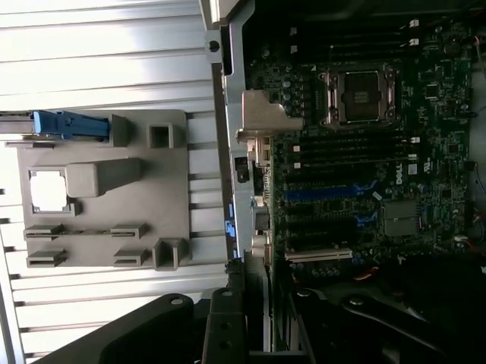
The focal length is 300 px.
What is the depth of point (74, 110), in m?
0.379
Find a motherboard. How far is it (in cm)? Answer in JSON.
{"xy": [365, 186], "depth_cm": 38.2}
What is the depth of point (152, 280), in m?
0.414
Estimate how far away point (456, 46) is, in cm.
36.0
